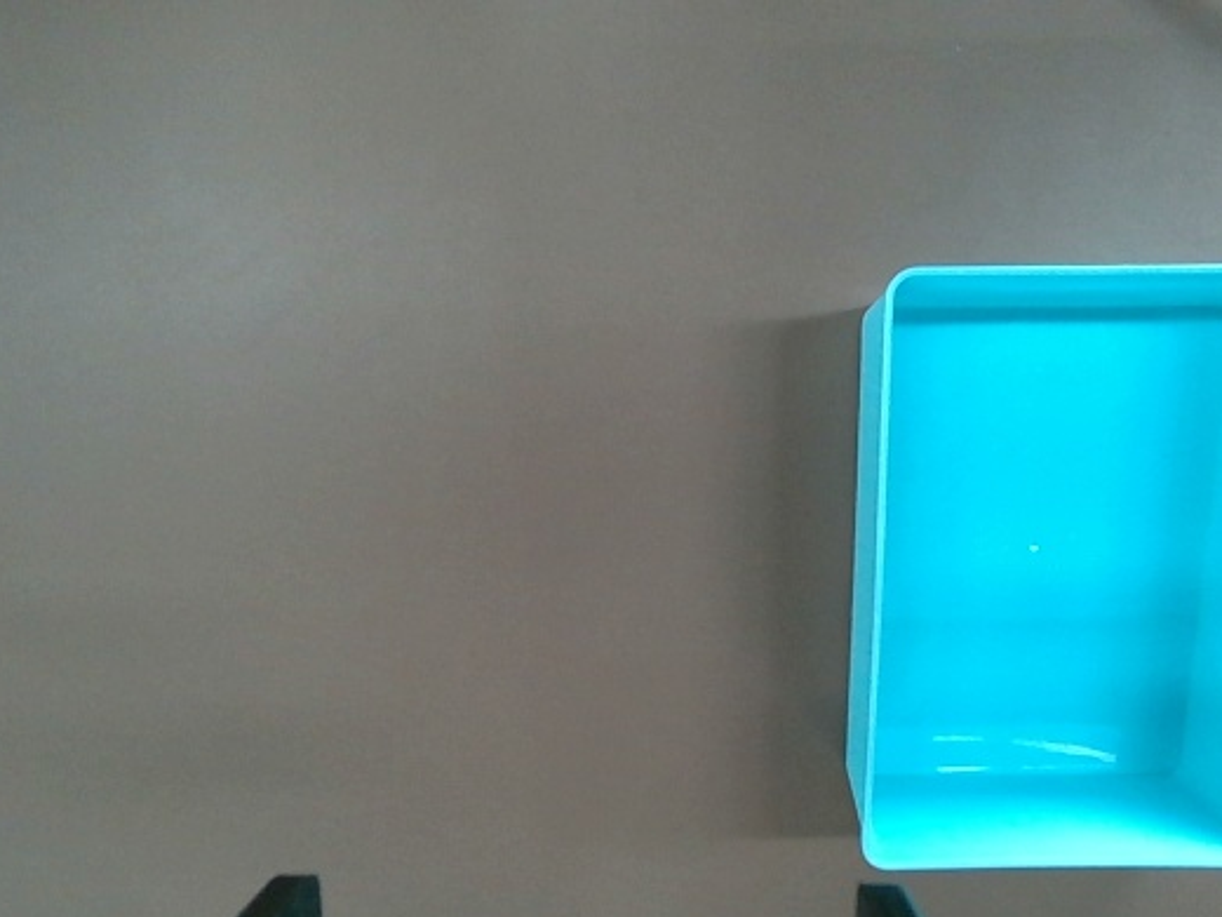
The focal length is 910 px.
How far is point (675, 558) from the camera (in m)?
0.57
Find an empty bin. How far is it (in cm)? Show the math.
Position in the image: (1122, 276)
Opposite edges: (1101, 868), (1120, 269)
Span in pixels = √((1120 - 1101)² + (868 - 269)²) = 599 px
Physical span ≈ 32.3 cm
Distance = focal length × physical span / span in pixels = 910 × 32.3 / 599 = 49.1 cm
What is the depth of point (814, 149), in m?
0.52
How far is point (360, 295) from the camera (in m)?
0.54
